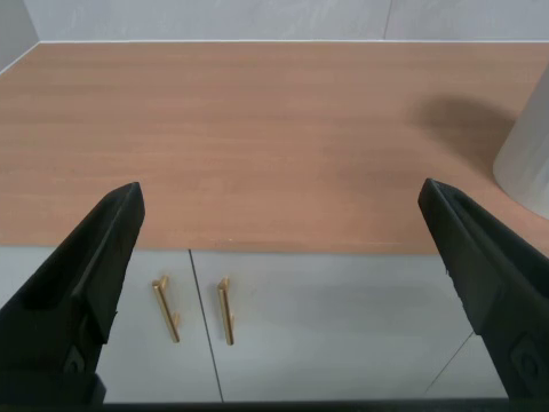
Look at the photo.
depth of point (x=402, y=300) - 20.6 inches.
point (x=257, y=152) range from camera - 20.7 inches.
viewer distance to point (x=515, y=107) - 25.8 inches.
